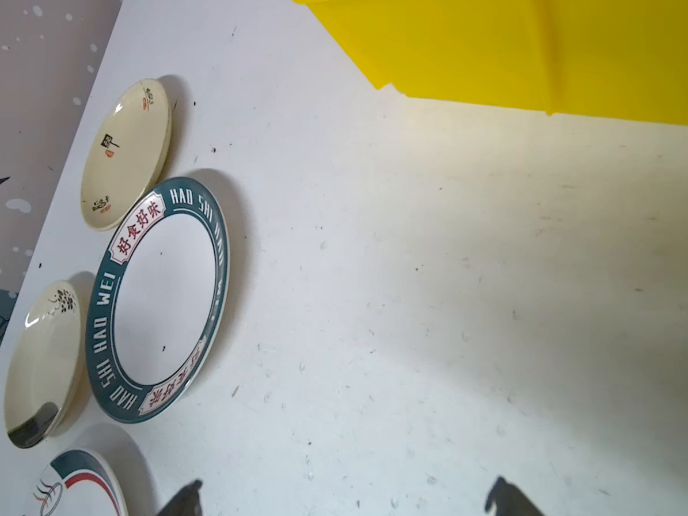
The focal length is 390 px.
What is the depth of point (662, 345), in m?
0.143
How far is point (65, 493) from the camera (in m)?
0.331
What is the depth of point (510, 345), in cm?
17.1
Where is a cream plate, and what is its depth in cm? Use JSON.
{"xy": [126, 159], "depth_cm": 41.0}
